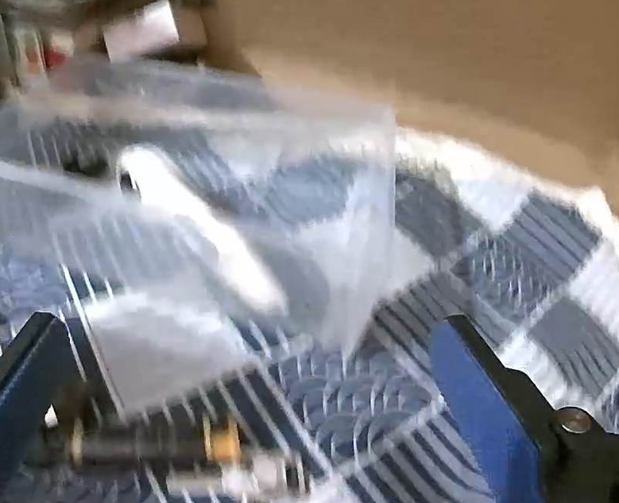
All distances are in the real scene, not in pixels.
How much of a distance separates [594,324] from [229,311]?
0.25 metres

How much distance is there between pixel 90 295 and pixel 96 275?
0.045 ft

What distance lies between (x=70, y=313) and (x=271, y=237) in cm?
12.7

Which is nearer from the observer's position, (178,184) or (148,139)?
(178,184)

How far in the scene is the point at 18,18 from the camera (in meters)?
0.31

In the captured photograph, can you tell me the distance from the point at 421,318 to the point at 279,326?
0.09 meters

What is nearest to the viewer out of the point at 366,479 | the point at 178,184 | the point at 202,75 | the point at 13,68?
the point at 366,479

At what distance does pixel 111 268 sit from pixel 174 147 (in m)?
0.16

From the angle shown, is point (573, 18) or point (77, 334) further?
point (573, 18)

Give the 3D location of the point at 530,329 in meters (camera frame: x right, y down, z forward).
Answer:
(0.141, 0.052, 0.278)

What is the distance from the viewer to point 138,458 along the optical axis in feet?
0.60

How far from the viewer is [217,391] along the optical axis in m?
0.23

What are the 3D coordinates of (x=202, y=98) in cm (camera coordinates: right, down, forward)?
(-8.1, -11.8, 34.6)

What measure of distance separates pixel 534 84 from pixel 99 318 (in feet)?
1.29

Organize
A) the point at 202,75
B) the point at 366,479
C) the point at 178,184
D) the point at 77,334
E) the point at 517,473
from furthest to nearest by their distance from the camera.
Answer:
the point at 202,75 → the point at 178,184 → the point at 77,334 → the point at 366,479 → the point at 517,473

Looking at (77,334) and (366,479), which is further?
(77,334)

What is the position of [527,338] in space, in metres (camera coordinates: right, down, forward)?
(0.137, 0.057, 0.273)

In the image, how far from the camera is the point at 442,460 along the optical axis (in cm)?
21.4

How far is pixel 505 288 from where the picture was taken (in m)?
0.30

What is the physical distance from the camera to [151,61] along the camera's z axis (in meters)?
0.38

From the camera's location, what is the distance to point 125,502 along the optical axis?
175 millimetres

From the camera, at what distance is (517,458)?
2.96 inches

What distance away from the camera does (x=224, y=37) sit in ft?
1.35
